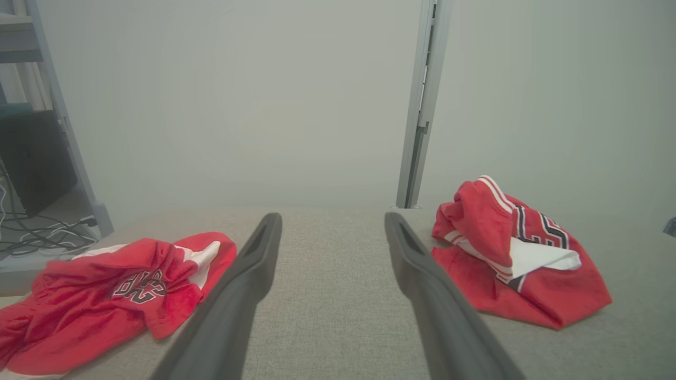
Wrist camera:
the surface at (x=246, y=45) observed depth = 24 inches
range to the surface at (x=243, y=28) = 24 inches
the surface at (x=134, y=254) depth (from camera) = 9 inches
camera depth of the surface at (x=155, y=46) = 24 inches
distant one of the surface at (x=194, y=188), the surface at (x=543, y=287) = the surface at (x=194, y=188)
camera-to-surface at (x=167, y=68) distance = 25 inches
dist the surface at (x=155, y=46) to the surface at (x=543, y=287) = 35 inches
